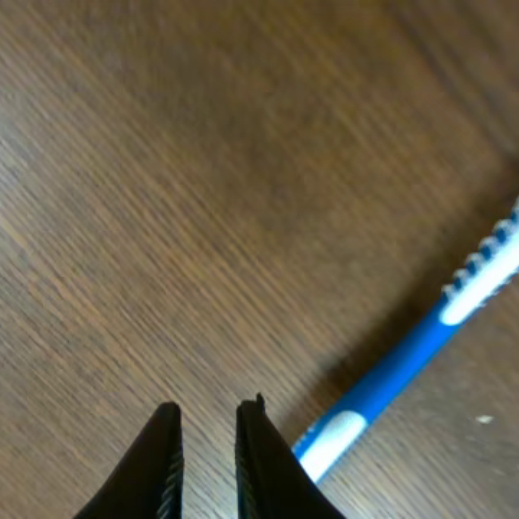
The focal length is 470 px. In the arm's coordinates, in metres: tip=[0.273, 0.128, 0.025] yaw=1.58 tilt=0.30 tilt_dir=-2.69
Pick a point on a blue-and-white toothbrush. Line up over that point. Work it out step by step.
Blue-and-white toothbrush: pixel (473, 281)
Spot straight below the gripper: (226, 358)
Error right in the picture ≈ 0.057 m
Error up in the picture ≈ 0.026 m
Picture right, in the arm's axes = (cos(yaw), sin(yaw)) = (cos(1.58), sin(1.58)) = (-0.009, 1.000)
Picture up, in the arm's axes = (-sin(yaw), cos(yaw)) = (-1.000, -0.009)
Move = error right × picture right + error up × picture up = 0.057 × (-0.009, 1.000) + 0.026 × (-1.000, -0.009) = (-0.027, 0.057) m
Target = tip + move = (0.273, 0.128) + (-0.027, 0.057) = (0.246, 0.185) m
Length of the move = √((-0.027)² + 0.057²) = 0.063 m
Already lined up (within 0.02 m)? 0.063 ≥ 0.02, so no
